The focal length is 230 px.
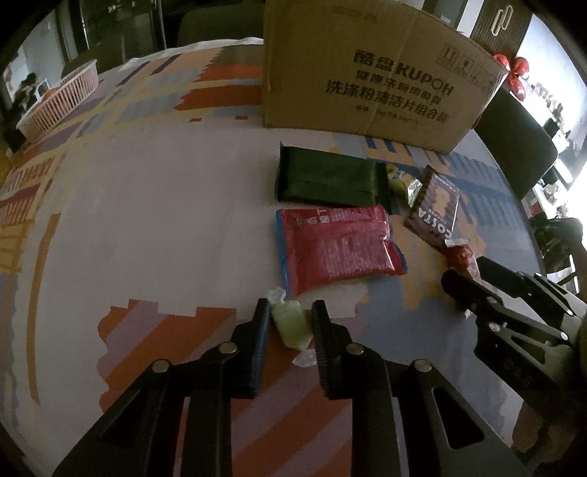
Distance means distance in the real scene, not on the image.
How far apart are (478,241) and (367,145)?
15.1 cm

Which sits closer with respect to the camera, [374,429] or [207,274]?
[374,429]

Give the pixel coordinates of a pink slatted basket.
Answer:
[58, 103]

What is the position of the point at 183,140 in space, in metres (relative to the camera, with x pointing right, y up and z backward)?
(-0.103, 0.104, -0.181)

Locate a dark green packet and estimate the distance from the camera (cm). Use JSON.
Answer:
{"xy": [328, 179], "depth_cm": 15.7}

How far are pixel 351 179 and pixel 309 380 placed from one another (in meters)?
0.141

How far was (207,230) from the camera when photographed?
144mm

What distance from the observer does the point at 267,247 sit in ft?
0.470

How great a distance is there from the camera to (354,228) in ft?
0.447

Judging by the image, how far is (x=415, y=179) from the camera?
166mm

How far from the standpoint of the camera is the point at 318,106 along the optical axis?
0.557 ft

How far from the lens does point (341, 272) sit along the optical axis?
128 mm

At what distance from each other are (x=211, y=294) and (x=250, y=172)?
0.321 feet

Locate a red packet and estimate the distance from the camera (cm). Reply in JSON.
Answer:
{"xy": [335, 249], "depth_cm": 13.1}

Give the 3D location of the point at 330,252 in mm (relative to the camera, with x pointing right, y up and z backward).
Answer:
(23, -2, -130)

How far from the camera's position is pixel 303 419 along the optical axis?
0.101 m

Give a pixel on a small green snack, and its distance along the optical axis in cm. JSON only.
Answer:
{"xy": [401, 182], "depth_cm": 16.3}

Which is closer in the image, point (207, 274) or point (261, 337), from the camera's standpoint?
point (261, 337)

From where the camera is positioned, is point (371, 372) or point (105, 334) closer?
point (371, 372)

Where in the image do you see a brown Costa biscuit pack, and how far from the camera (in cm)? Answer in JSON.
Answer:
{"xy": [437, 212], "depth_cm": 16.3}

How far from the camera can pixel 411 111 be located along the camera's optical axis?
165mm

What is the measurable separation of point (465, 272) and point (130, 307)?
0.779 feet

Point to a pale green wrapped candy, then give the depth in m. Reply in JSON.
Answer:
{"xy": [291, 327], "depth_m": 0.116}
